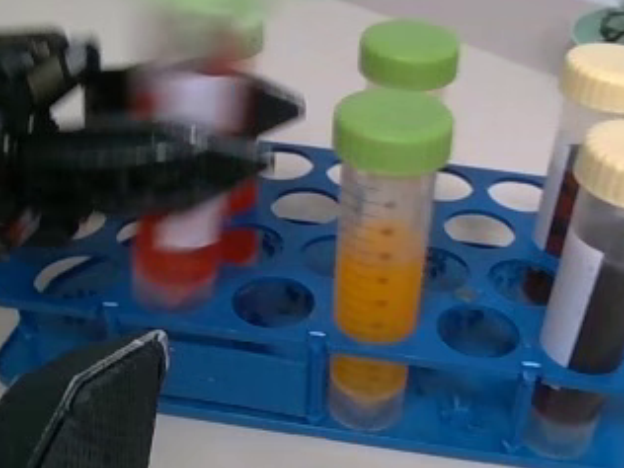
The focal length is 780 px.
Along the optical axis, the point at (x=287, y=188) is offset behind the point at (x=95, y=459) by 0.26 m.
In the real scene, the point at (x=287, y=188) and the point at (x=158, y=261) are separated by 0.09 m, point to point.
The range from the camera to the point at (x=208, y=158) is 0.23 m.
The estimated depth of the point at (x=156, y=178) from the camera is 0.23 m.
Along the camera's viewing axis, the point at (x=50, y=435) is 0.07 m out.
Judging by eye, the point at (x=309, y=431) is 0.27 m from the camera.
Measured from the camera, the point at (x=158, y=261) is 0.25 m away.
